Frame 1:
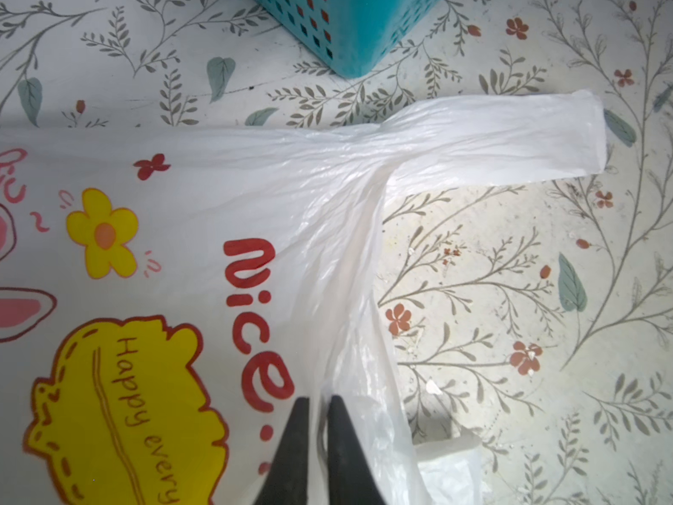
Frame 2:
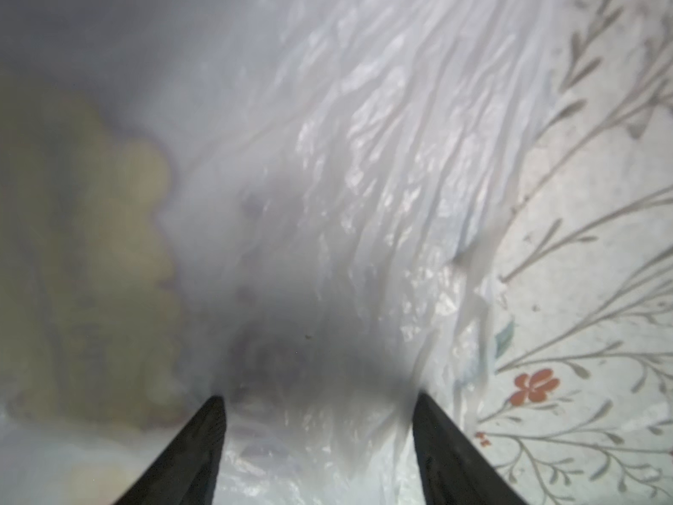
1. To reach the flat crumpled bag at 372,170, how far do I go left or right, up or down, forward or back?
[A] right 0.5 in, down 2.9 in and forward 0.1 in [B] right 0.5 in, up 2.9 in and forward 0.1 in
B
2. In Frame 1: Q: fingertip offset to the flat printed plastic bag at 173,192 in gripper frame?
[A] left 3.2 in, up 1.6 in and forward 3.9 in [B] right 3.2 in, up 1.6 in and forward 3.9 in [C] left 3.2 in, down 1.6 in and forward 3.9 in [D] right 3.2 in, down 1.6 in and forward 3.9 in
A
